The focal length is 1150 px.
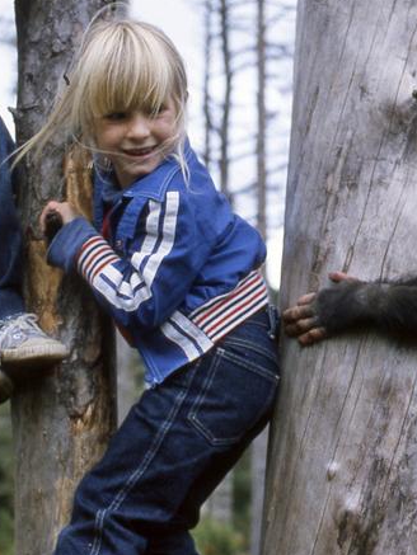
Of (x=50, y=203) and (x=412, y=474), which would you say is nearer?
(x=412, y=474)

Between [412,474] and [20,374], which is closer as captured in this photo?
[412,474]

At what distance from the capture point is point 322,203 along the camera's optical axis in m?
2.90

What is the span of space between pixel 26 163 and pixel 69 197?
17 cm

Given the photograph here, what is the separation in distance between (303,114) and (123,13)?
709 millimetres

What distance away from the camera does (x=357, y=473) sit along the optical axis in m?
2.69

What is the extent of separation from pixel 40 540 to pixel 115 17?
1479 mm

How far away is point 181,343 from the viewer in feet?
9.79

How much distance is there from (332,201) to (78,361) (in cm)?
88

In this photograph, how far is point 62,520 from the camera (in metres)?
3.16

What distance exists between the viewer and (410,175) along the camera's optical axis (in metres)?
2.82

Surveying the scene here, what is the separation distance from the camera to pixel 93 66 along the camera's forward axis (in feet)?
9.91

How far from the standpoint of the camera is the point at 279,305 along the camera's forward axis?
3.09 metres

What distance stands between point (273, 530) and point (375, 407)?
41 centimetres

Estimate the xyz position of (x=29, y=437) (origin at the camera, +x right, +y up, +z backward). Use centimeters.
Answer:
(-50, -45, -326)

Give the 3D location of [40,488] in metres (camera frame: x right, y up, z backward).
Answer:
(-0.47, -0.59, -3.20)

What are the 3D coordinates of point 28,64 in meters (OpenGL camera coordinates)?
(-0.52, 0.62, -3.36)

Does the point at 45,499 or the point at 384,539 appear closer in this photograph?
the point at 384,539

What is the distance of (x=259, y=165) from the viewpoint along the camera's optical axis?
52.2 ft

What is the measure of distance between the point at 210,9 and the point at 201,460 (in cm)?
1422

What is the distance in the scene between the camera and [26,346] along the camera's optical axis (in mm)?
3081
